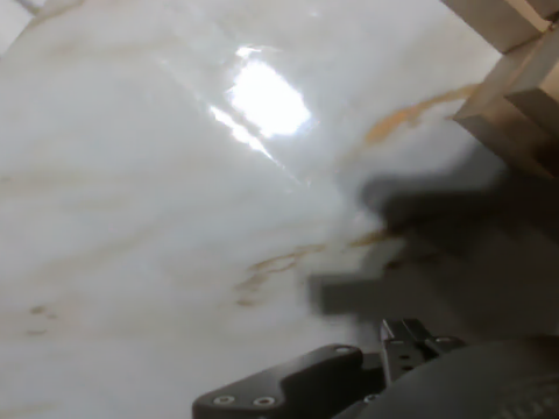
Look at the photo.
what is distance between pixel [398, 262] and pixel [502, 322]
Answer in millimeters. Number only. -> 86
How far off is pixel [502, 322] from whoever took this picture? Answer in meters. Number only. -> 0.363
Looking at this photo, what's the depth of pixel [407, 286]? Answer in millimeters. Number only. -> 364
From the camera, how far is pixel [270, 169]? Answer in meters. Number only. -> 0.360
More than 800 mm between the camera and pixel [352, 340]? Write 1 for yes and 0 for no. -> 0
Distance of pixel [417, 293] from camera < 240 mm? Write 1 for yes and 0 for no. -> 0
